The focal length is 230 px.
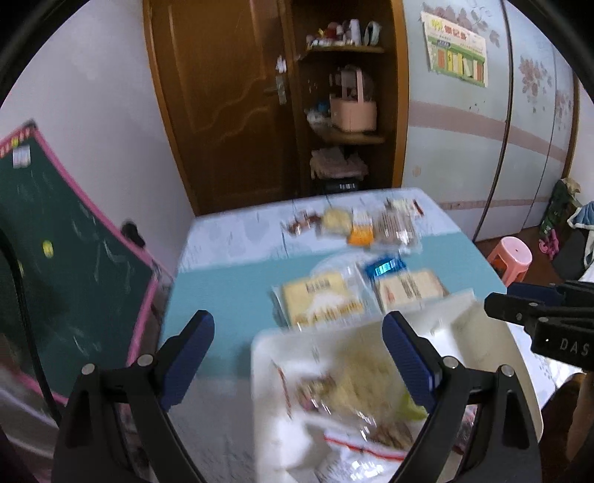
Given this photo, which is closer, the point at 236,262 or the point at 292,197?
the point at 236,262

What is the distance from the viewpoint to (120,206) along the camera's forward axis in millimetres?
804

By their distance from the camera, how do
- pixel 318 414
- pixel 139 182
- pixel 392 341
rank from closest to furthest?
pixel 392 341, pixel 318 414, pixel 139 182

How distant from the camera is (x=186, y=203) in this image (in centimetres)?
154.3

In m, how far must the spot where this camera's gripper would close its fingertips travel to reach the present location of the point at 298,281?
0.24

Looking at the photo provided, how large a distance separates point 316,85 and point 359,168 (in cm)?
60.3

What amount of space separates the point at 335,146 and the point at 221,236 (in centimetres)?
118.3

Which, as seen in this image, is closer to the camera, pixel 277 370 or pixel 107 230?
pixel 277 370

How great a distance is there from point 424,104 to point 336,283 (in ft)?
2.92

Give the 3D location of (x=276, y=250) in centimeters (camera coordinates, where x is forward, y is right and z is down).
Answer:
(46.4, -4.0, -0.3)

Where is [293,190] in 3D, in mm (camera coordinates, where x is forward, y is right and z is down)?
(1657, -17, -455)

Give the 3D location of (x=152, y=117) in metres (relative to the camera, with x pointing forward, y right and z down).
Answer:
(1.014, -0.876, -0.820)

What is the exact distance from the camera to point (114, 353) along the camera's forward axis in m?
0.39

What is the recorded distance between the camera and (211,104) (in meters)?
1.16

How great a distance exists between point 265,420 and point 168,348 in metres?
0.17

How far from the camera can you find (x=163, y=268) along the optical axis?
66.6cm

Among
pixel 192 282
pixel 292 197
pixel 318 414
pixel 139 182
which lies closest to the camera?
pixel 318 414

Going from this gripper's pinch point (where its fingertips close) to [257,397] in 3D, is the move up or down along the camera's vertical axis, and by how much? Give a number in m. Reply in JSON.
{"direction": "down", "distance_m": 0.105}

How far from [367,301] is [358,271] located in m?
0.07

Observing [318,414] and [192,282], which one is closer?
[318,414]

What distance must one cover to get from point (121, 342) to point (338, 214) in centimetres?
61.9

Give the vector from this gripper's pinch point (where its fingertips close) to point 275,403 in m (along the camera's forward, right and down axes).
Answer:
(0.080, -0.022, 0.132)

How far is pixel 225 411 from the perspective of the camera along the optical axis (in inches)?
9.51

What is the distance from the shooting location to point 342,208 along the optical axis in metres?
0.55

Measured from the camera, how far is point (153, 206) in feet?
3.62

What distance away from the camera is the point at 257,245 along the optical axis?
0.48 metres

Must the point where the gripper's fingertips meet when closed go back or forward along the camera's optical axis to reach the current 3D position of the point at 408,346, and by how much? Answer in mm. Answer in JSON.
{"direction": "back", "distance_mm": 49}
